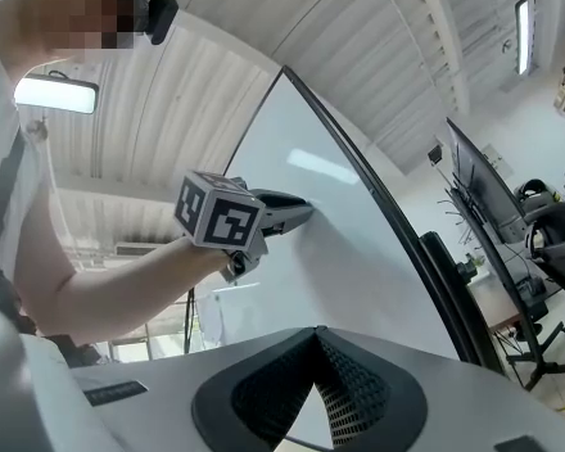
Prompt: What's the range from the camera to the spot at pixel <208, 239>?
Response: Depth: 20.3cm.

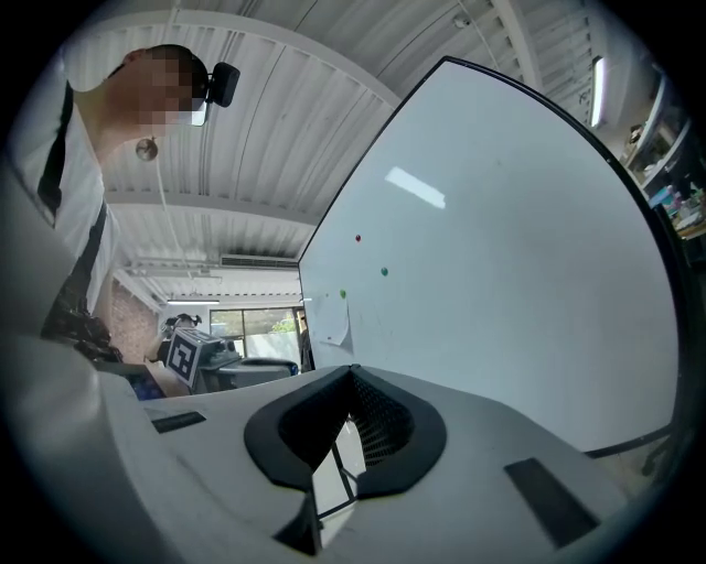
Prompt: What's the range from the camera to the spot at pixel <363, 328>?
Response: Depth: 57.5cm.

